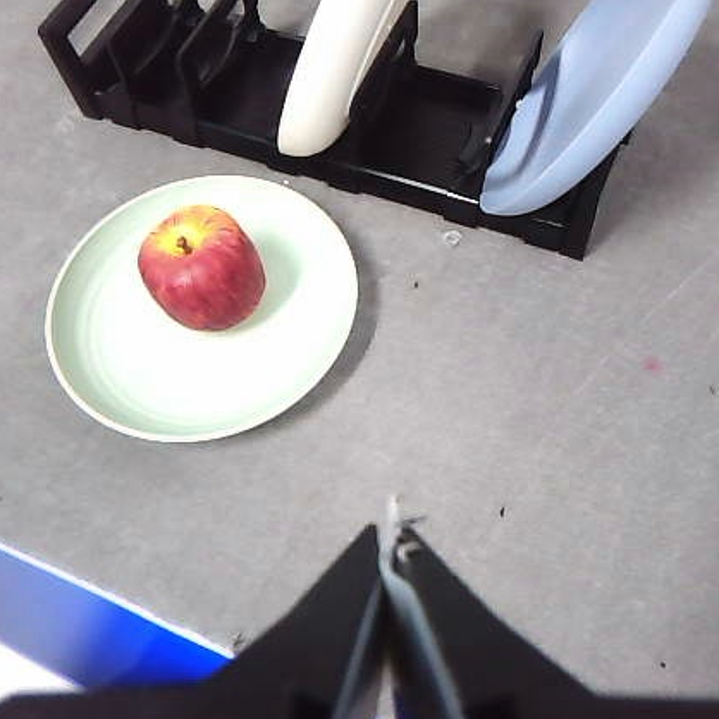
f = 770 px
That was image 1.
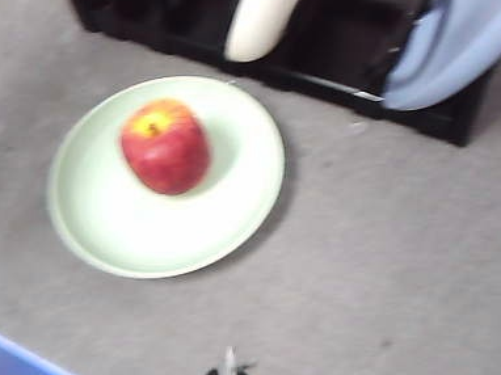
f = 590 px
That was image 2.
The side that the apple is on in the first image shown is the left.
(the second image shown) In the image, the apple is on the left.
